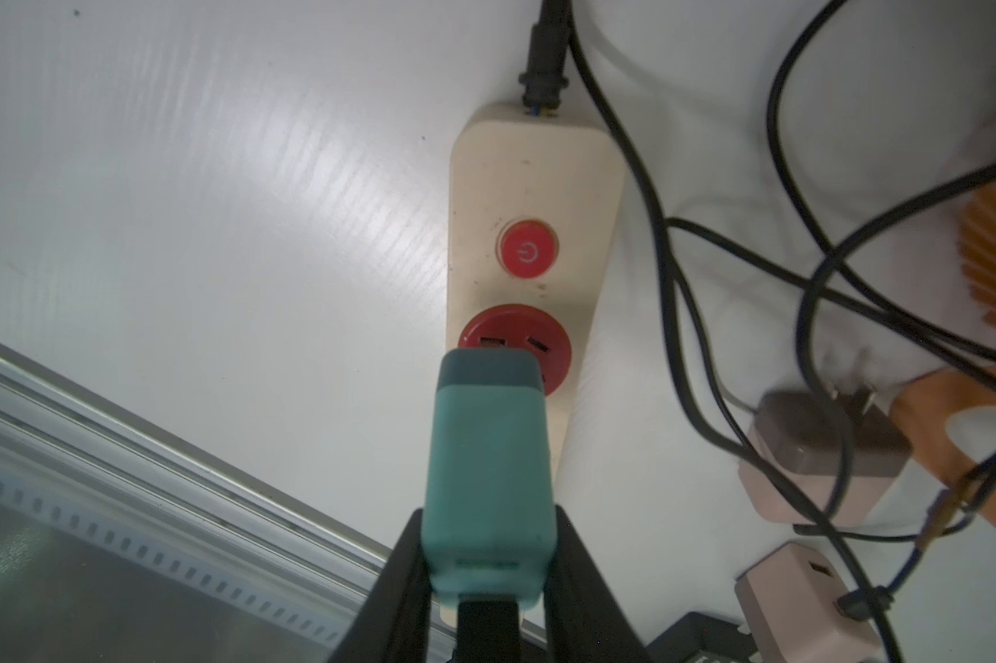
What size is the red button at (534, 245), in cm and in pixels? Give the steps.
True size ≈ 1.6 cm
Edges: (501, 262), (555, 235)
Size in pixels = sqrt((555 - 501)^2 + (262 - 235)^2) = 60 px
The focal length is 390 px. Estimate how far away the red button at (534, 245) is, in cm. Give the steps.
Distance = focal length * true size / size in pixels = 390 * 1.6 / 60 = 10.4 cm
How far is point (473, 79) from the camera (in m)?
0.12
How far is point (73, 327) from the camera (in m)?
0.18
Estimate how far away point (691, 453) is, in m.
0.18
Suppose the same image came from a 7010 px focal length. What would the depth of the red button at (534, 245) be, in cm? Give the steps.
Distance = focal length * true size / size in pixels = 7010 * 1.6 / 60 = 186.9 cm
